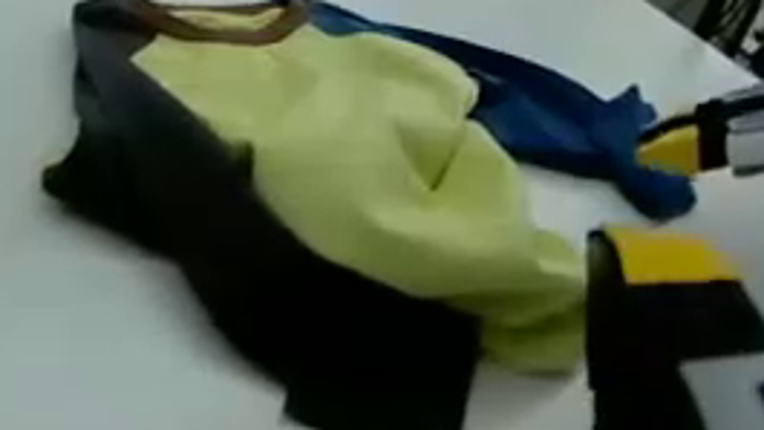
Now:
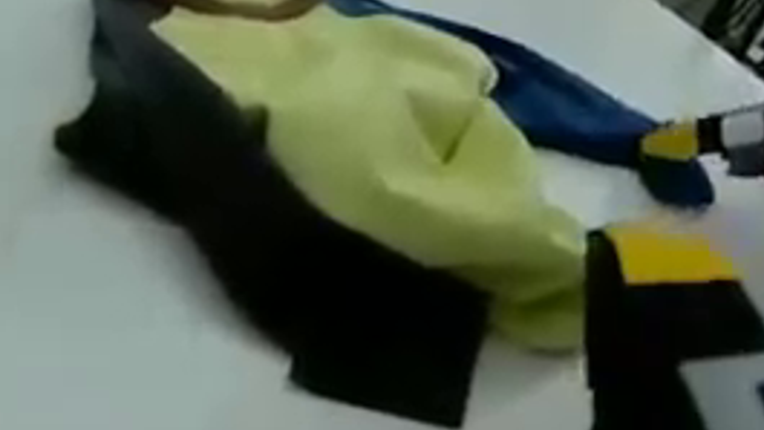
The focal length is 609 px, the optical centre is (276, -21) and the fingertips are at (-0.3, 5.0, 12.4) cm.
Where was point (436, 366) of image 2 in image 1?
[429, 395]
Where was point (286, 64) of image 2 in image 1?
[270, 94]
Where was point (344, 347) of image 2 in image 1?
[337, 381]
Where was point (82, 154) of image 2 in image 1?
[70, 195]
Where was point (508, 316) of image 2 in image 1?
[500, 339]
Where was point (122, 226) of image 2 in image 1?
[111, 266]
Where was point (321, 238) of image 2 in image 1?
[311, 273]
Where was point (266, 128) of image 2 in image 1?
[252, 165]
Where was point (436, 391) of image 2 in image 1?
[431, 419]
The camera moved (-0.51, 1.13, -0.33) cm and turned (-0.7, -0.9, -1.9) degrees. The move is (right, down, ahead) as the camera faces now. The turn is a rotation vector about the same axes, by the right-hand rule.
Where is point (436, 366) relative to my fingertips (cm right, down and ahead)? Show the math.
Match in image 1: (429, 395)
Lens distortion: too large to triangulate
Depth by eye ≈ 20.7 cm
Right of the camera ≈ 6.6 cm
Down from the camera ≈ 15.8 cm
From the fingertips = (right, down, depth) - fingertips = (6.6, 15.8, 20.7) - (-0.3, 5.0, 12.4) = (6.9, 10.8, 8.3) cm
Between the fingers? no
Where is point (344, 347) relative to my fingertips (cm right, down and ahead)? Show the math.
Match in image 1: (337, 381)
Lens distortion: too large to triangulate
Depth by eye ≈ 20.7 cm
Right of the camera ≈ 2.7 cm
Down from the camera ≈ 14.5 cm
From the fingertips = (right, down, depth) - fingertips = (2.7, 14.5, 20.7) - (-0.3, 5.0, 12.4) = (3.0, 9.5, 8.3) cm
Between the fingers? no
